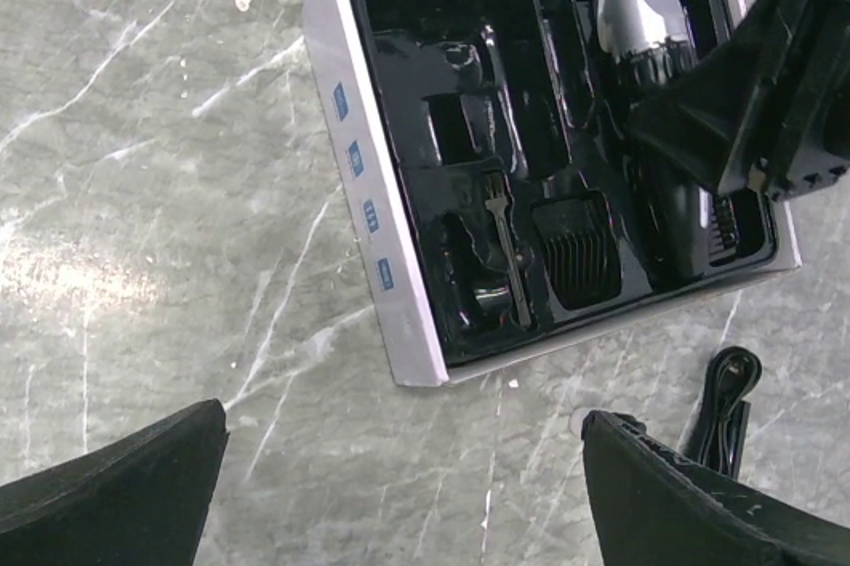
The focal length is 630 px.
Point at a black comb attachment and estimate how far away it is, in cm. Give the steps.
Location: (577, 251)
Edge pixels: (566, 198), (593, 303)
Size in pixels = √((593 − 566)² + (303 − 198)²) = 108 px
Actual size ≈ 6.1 cm
Distance from the camera = focal length × actual size ÷ size in pixels = 630 × 6.1 ÷ 108 = 35.6 cm
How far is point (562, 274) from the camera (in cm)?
33.9
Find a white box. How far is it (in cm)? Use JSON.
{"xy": [373, 215], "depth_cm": 30.8}
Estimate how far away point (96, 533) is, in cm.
9.4
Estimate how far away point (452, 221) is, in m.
0.309
